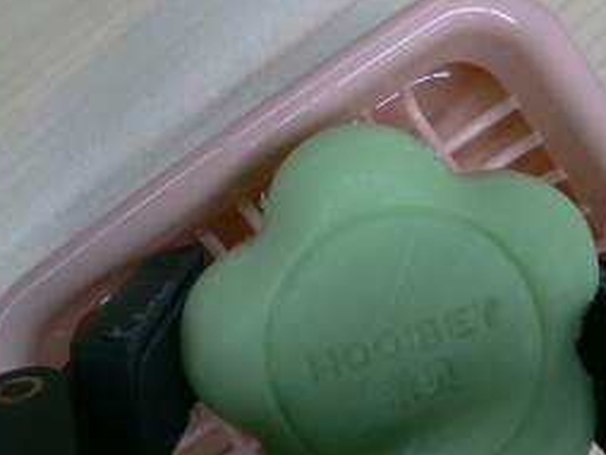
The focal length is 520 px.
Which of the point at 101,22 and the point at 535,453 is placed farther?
the point at 101,22

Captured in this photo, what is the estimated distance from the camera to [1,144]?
0.12 m

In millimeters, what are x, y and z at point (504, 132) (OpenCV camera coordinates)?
(44, -20, 111)

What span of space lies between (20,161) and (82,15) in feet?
0.12

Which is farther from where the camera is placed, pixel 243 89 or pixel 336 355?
pixel 243 89

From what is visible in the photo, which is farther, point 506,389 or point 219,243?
point 219,243

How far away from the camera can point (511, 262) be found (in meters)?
0.07

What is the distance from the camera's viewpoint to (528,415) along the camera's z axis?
2.68 inches

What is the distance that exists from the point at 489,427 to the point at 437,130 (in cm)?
6.6

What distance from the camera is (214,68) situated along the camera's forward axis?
0.12m

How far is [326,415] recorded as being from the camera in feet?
0.22

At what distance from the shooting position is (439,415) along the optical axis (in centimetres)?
6.7

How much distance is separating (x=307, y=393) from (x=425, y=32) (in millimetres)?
64

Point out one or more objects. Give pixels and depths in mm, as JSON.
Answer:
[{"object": "pink slatted soap dish", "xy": [384, 77], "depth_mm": 94}, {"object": "green flower-shaped soap bar", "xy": [394, 343], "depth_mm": 67}]

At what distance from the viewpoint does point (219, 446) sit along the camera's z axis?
0.374ft

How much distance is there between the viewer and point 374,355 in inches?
2.65

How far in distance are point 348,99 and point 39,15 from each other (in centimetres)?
7.6

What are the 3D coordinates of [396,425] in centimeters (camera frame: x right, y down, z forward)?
(1.2, 2.6, 6.7)
